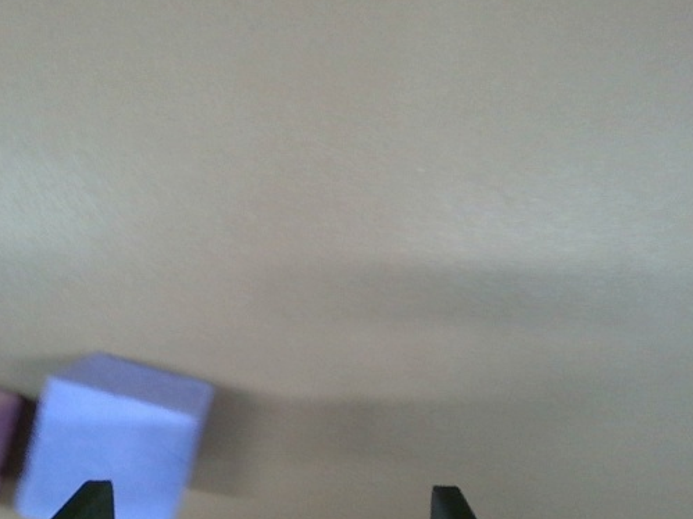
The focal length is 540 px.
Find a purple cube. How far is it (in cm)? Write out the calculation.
Pixel: (109, 441)
Edges: (32, 428), (191, 470)
Apparent size = √((191 - 32)² + (470 - 428)²) = 164 px
True size ≈ 6.7 cm
Depth = focal length × true size / apparent size = 540 × 6.7 / 164 = 22.1 cm
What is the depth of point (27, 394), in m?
0.274
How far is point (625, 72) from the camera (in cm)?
28.3
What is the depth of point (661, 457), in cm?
30.9
